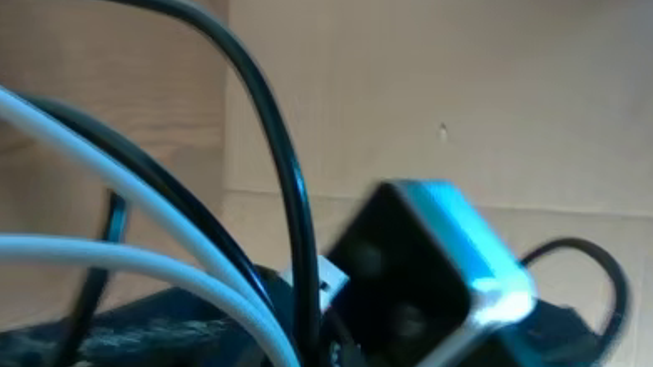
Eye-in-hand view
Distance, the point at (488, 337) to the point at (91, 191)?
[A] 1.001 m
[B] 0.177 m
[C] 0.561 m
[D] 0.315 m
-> C
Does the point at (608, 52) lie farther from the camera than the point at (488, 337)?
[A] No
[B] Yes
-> B
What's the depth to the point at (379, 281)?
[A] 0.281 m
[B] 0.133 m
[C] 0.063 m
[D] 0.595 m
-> B
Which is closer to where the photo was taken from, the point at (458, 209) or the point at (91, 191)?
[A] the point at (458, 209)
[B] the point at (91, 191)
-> A
